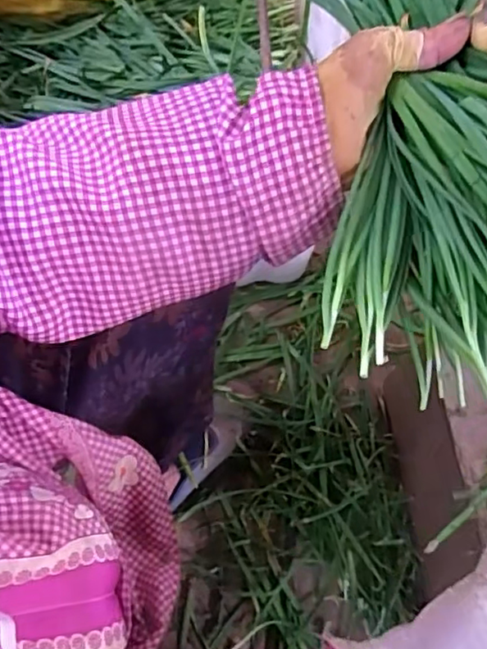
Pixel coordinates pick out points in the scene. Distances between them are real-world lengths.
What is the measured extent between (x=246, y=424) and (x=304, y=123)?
44.1 cm

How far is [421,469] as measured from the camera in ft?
2.225

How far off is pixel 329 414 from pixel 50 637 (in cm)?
46.2

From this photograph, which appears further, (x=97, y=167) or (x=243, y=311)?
(x=243, y=311)

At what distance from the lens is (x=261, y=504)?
68.1 centimetres

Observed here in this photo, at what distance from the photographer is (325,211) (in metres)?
0.337

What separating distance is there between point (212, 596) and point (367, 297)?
18.76 inches

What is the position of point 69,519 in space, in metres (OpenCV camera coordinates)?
(-0.112, 0.125, 0.350)

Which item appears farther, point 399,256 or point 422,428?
point 422,428

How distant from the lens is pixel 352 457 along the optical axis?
701mm

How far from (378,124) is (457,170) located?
2.23 inches

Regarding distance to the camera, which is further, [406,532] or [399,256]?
[406,532]

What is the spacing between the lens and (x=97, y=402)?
0.417m

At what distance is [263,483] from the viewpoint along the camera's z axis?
2.248 ft

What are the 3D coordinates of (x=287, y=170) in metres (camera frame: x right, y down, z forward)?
(0.021, -0.081, 0.318)

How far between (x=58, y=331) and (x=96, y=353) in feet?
0.138

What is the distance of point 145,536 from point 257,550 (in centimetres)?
23.1

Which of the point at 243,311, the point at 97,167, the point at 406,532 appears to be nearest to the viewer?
the point at 97,167

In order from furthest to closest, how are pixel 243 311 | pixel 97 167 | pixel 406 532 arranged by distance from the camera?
pixel 243 311 > pixel 406 532 > pixel 97 167

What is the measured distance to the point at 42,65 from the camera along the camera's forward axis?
77.2cm

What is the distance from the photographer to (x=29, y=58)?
0.775 m

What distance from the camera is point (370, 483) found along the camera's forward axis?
2.244 feet

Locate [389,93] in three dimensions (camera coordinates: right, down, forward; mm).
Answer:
(79, -127, 339)
